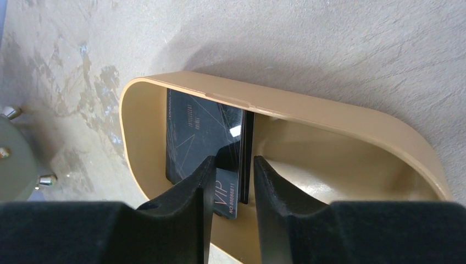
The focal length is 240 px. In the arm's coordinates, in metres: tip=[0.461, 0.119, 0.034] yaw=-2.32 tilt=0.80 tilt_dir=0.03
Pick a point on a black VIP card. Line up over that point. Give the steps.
Black VIP card: pixel (206, 133)
Going straight down, the gripper lands at: (234, 160)
Error right in the image ≈ -0.017 m
Error up in the image ≈ 0.017 m
Image right, in the arm's axes = (cos(yaw), sin(yaw)) = (cos(-2.32), sin(-2.32)) = (-0.681, -0.732)
Image up, in the arm's axes = (-sin(yaw), cos(yaw)) = (0.732, -0.681)
Move = error right * image right + error up * image up = -0.017 * (-0.681, -0.732) + 0.017 * (0.732, -0.681) = (0.024, 0.001) m
Target = tip + move = (0.461, 0.119) + (0.024, 0.001) = (0.485, 0.120) m
Distance to move = sqrt(0.024^2 + 0.001^2) = 0.024 m
Lined up before moving (within 0.02 m)? 0.024 >= 0.02, so no
